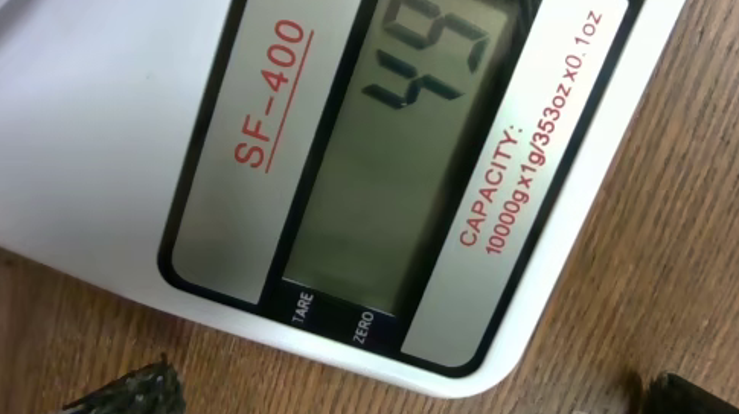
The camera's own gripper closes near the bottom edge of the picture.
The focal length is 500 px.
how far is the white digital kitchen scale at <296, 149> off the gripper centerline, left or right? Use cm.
Something like 1.8 centimetres left.
